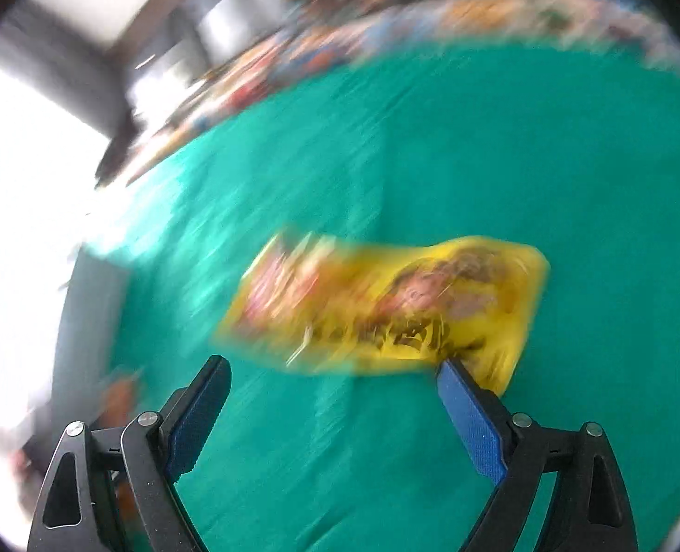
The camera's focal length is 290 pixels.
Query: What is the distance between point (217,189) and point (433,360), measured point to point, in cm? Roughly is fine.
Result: 24 centimeters
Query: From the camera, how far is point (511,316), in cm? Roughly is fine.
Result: 10 centimeters
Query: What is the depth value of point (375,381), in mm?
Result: 124 millimeters
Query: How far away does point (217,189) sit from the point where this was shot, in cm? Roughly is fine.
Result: 25 centimeters
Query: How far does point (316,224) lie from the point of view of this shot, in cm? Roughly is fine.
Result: 17 centimeters
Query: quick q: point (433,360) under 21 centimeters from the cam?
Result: yep
